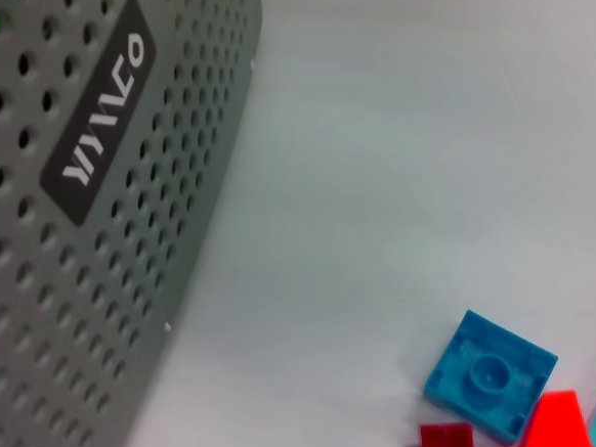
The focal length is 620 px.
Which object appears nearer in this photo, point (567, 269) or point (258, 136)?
point (567, 269)

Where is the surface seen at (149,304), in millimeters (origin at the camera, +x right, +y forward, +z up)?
(-46, 192, -25)

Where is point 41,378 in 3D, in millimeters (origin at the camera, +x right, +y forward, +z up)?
(-59, 145, -36)

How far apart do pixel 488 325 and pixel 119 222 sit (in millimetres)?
123

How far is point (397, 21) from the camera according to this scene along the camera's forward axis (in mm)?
302

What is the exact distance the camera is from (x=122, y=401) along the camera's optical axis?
188mm

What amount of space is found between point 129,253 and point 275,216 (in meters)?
0.09

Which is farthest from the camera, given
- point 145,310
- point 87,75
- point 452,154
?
point 452,154

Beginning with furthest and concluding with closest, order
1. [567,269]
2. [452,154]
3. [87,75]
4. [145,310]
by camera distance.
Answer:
[452,154]
[567,269]
[145,310]
[87,75]

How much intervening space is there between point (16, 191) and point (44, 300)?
0.092 feet

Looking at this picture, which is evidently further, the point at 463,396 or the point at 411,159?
the point at 411,159

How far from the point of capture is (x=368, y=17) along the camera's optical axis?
0.31 metres

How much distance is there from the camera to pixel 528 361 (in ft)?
0.67

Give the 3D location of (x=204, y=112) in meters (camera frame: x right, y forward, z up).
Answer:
(-0.032, 0.215, 0.038)

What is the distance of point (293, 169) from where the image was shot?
26.1 cm

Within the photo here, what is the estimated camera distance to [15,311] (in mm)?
131

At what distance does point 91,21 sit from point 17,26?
1.00 inches

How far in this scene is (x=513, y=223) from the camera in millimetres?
240

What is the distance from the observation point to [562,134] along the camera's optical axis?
260mm

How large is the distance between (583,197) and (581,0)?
0.375 feet

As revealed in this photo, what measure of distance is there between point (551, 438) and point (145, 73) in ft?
0.51

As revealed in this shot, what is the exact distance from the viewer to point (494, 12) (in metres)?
0.30

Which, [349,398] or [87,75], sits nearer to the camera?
[87,75]
